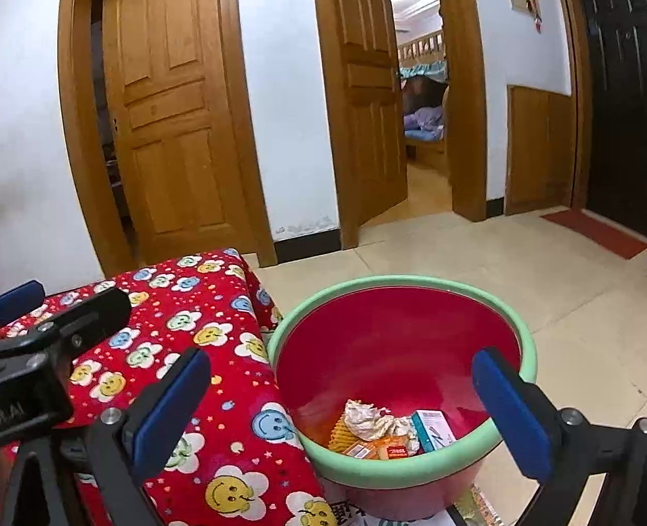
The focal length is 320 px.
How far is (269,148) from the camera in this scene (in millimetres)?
1420

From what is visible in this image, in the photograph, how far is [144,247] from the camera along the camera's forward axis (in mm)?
1814

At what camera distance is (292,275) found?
154.4cm

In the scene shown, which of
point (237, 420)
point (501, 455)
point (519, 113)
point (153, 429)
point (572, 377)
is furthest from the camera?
point (519, 113)

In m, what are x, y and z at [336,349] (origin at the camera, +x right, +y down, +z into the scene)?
(0.015, 0.106, 0.380)

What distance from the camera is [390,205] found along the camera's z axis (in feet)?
7.40

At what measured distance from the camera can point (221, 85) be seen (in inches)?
55.09

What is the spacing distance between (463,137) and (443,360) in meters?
1.83

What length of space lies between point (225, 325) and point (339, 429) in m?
0.23

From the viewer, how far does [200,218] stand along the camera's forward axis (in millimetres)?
1739

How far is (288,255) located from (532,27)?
7.268 ft

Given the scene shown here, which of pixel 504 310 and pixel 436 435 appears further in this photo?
pixel 436 435

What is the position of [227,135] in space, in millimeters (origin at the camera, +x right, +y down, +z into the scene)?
(-509, -661, 1520)

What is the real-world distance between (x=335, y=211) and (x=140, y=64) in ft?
4.71

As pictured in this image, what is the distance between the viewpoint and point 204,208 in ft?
5.62

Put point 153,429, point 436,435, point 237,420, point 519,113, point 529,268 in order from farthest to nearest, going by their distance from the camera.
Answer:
point 519,113 → point 529,268 → point 436,435 → point 237,420 → point 153,429

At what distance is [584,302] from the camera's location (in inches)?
38.93

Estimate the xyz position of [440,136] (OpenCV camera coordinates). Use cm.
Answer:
(119.3, -130.2, 294.1)

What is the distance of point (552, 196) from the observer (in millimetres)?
1912

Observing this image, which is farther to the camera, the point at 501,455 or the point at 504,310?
the point at 501,455

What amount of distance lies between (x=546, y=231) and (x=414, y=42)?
3.18 m

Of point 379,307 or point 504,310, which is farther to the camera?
point 379,307

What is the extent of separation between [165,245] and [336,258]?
107.2 centimetres
